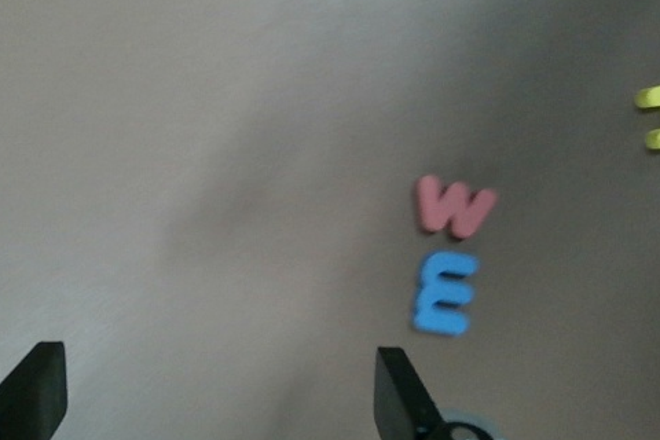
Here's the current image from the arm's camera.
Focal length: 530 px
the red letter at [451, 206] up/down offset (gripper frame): Up: 39 mm
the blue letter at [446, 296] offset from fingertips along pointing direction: 81 mm
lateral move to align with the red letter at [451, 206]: Right: 101 mm
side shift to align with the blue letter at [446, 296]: Right: 99 mm
